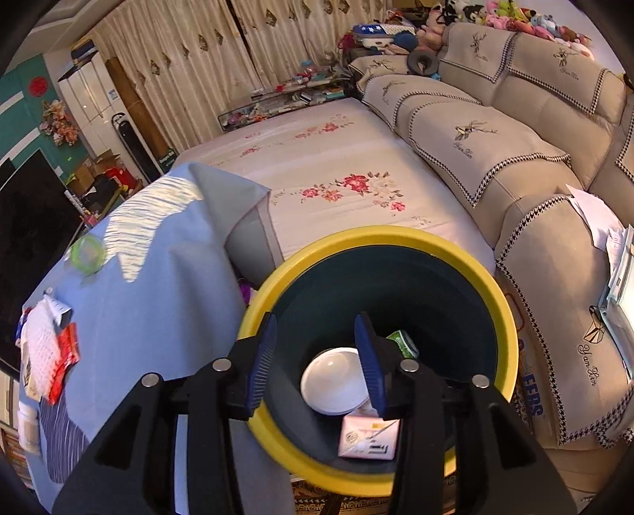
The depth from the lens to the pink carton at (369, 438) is 6.4 inches.
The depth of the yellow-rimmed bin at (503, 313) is 5.9 inches.
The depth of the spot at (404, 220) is 33.6 inches.
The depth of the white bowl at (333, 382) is 10.1 inches.
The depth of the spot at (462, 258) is 7.5 inches.
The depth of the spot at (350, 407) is 9.2 inches.
